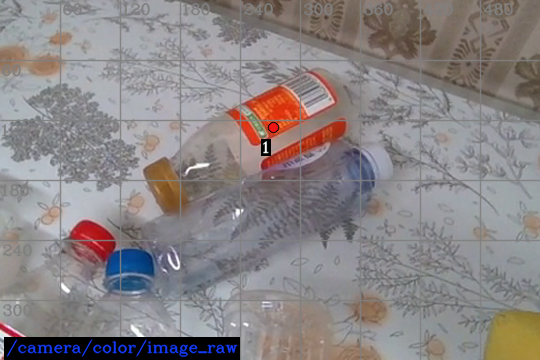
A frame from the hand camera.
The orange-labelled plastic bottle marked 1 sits 27.8 cm from the gripper's fingertips.
